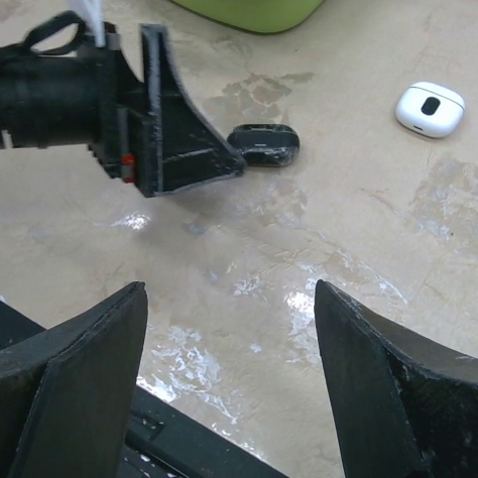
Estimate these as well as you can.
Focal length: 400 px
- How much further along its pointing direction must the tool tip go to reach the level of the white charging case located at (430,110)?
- 8.8 inches.
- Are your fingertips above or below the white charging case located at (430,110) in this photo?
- Below.
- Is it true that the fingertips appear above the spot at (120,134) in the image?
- No.
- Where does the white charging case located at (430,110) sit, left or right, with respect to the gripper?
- Right.
